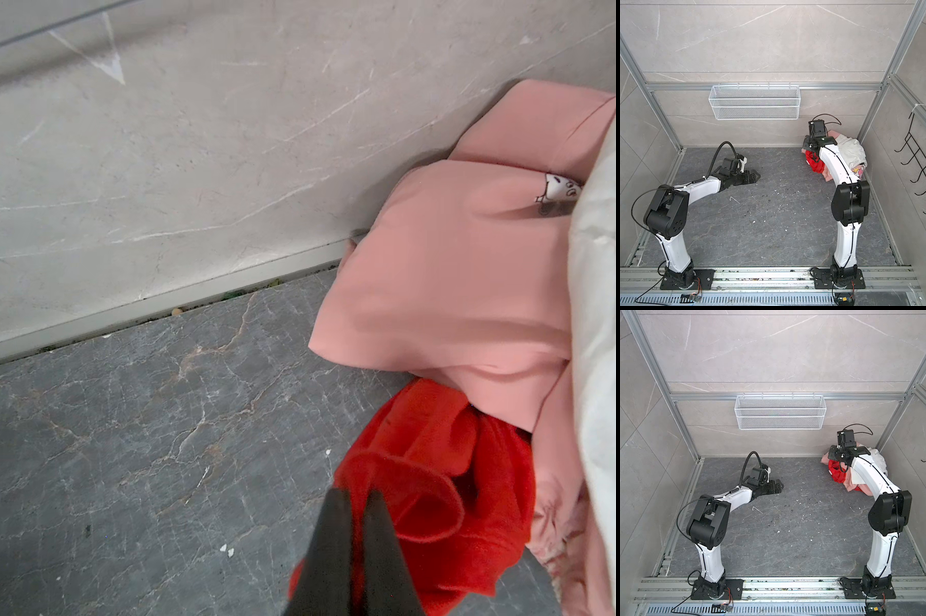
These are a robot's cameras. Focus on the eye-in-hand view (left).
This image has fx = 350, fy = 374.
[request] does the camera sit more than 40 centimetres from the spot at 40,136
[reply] No
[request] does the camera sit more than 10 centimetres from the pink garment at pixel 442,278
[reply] Yes
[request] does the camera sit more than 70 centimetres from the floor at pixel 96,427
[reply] No
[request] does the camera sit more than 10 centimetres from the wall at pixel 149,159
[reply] Yes
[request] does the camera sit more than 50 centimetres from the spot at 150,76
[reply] No
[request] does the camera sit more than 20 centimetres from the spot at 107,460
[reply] Yes
